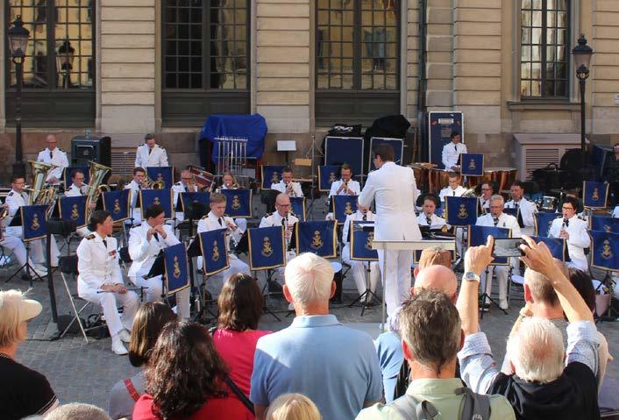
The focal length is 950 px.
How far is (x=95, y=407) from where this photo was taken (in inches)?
139

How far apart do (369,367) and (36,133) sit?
69.3 feet

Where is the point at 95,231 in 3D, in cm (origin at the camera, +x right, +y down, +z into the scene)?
(-268, 26, 1185)

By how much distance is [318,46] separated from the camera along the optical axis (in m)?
26.0

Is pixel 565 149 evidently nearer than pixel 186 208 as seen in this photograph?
No

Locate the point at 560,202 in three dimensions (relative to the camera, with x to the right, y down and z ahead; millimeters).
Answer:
(5209, -145, 19625)

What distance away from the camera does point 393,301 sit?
38.5 ft

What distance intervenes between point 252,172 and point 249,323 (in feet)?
58.5

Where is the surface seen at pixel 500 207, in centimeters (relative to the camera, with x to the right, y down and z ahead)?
(287, -4, 1422)

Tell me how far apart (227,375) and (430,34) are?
71.9ft

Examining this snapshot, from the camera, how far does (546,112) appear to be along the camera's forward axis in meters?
26.1

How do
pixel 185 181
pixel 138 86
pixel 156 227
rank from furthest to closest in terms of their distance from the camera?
pixel 138 86 > pixel 185 181 > pixel 156 227

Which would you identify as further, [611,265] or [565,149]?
[565,149]

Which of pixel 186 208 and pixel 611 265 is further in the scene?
pixel 186 208

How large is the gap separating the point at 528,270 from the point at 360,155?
19.2 m

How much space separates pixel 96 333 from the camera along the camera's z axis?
464 inches

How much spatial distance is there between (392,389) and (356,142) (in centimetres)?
1918

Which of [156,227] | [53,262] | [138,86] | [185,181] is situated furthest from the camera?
[138,86]

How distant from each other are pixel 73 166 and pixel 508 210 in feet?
34.6

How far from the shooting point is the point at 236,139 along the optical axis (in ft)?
78.7

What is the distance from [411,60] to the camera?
2578 cm

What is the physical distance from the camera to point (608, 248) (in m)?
12.9

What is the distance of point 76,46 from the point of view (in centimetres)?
2520
